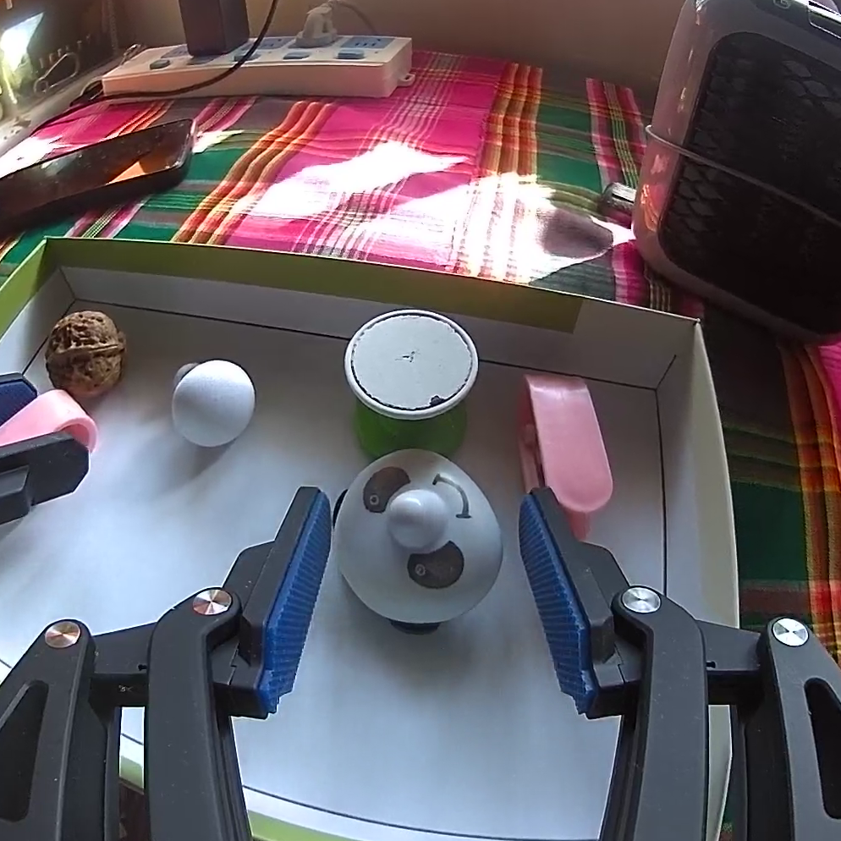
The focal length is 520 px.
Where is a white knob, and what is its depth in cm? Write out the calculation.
Pixel: (416, 514)
Opposite edges: (417, 489), (417, 551)
Apparent size = 551 - 489 = 62 px
Physical size ≈ 1.4 cm
Distance = focal length × physical size / apparent size = 520 × 1.4 / 62 = 11.7 cm
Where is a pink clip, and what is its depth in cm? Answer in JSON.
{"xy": [562, 453], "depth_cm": 12.5}
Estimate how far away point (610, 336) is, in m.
0.15
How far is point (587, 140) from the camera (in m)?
0.29
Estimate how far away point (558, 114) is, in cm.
31.1
